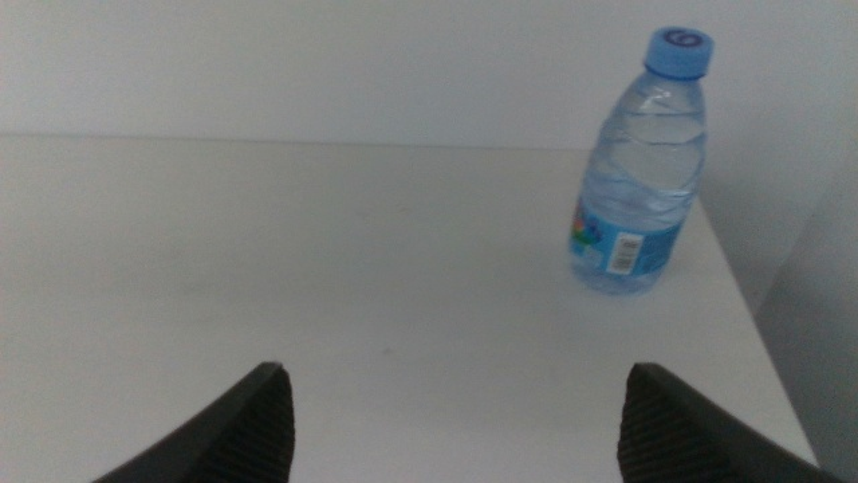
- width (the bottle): 5.9 cm
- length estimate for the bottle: 16.7 cm
